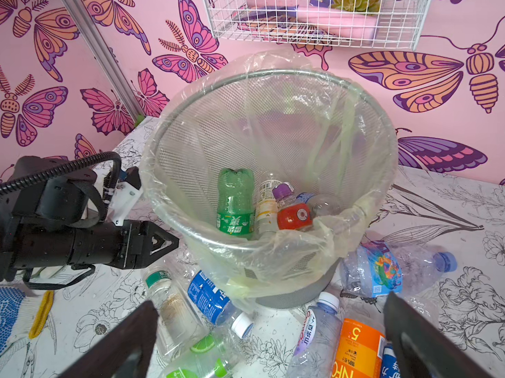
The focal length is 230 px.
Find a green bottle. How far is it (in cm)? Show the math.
Position in the image: (233, 181)
Opposite edges: (218, 201), (251, 202)
Apparent span = √((251 − 218)² + (202 − 201)²) = 33 px
True span ≈ 5.2 cm
Depth = focal length × true span / apparent span = 230 × 5.2 / 33 = 36.2 cm
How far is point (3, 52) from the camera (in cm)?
51.2
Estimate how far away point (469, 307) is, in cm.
38.2
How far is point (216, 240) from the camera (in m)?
0.178
